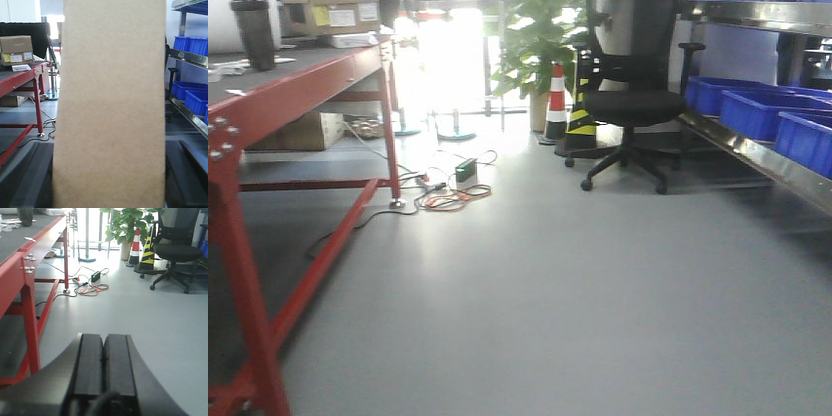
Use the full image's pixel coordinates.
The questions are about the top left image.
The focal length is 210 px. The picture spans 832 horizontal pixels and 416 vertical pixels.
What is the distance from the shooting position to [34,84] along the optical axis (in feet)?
7.867

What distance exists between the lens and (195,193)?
0.233 feet

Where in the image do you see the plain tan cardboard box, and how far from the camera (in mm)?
(110,86), 86 mm

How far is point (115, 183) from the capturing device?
84 millimetres

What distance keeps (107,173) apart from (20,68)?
2047 mm

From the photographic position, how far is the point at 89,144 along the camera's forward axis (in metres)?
0.085

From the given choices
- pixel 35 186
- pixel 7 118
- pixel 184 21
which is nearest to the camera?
pixel 35 186

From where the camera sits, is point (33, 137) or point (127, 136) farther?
point (33, 137)

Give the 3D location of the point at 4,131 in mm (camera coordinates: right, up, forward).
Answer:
(-1262, -349, 2752)

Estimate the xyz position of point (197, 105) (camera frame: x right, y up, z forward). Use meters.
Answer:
(0.841, -0.017, 1.930)

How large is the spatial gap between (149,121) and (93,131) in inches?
0.88

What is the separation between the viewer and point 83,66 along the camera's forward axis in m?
0.087

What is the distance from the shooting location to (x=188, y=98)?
2.105 metres

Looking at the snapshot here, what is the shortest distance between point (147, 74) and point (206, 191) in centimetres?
4.7

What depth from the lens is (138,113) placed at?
0.279 feet

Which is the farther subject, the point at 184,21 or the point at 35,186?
the point at 184,21

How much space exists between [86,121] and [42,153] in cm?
2.4

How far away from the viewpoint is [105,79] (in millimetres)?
86
